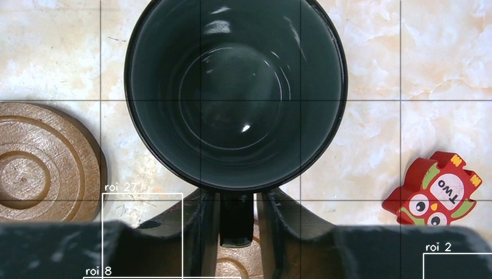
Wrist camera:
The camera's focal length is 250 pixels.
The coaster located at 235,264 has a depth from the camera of 19.5 cm.
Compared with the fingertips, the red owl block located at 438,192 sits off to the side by 15.9 cm to the right.
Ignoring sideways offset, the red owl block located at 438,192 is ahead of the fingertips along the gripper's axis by 1.7 cm.
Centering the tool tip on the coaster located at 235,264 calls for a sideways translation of 0.5 cm to the left.
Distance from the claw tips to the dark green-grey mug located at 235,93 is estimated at 4.9 cm.
